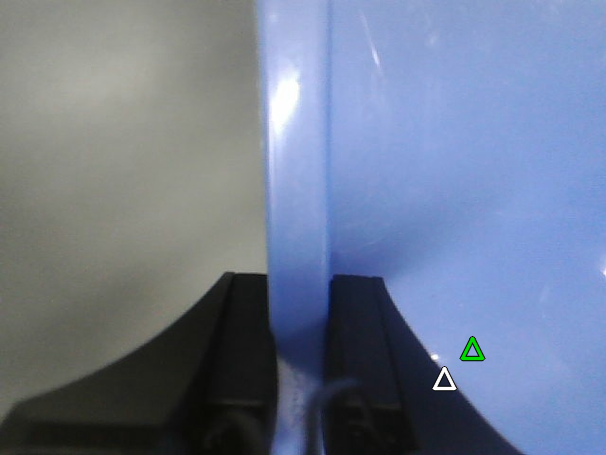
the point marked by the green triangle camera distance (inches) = 6
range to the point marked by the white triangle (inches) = 3
